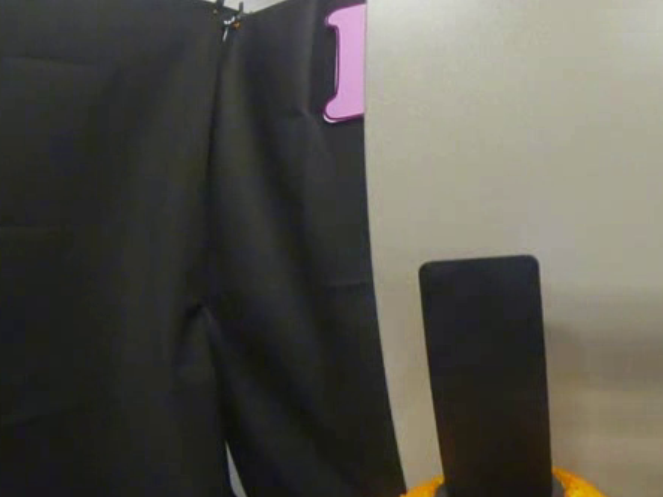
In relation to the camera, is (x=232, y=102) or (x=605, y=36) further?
(x=232, y=102)

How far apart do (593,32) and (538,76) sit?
0.028 metres

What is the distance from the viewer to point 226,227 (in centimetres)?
112.8

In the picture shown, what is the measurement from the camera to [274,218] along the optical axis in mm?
1083

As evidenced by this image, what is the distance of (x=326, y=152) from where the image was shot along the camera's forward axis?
1006 mm

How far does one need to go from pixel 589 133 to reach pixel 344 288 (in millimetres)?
859

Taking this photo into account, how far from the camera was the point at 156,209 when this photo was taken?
1215mm

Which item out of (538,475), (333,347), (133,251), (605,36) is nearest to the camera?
(538,475)

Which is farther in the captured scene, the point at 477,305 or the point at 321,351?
the point at 321,351

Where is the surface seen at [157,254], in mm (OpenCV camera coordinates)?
(-462, 12, 1203)

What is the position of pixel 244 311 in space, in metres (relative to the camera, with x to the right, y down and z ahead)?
(-0.210, 0.159, 1.107)

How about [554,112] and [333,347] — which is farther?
[333,347]

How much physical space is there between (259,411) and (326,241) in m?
0.502

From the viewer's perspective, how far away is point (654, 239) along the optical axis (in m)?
0.124

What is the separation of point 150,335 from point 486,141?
116.8cm

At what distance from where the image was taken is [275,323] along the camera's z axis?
1.070 m

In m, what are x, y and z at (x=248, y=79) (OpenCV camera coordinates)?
(-0.234, -0.463, 1.129)

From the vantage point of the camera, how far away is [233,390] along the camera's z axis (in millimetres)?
1130

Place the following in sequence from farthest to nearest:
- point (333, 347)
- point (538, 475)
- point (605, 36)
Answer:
point (333, 347), point (605, 36), point (538, 475)

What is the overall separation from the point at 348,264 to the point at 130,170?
66.8cm

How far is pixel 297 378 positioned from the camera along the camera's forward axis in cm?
105.5

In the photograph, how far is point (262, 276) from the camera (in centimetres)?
108.4

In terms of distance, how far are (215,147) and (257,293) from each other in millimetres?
419
